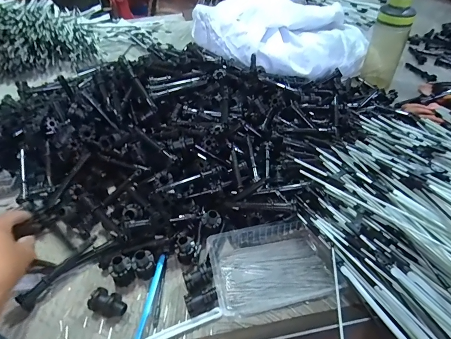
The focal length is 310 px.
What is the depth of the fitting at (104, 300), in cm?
32.8
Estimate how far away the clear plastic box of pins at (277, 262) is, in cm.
36.4
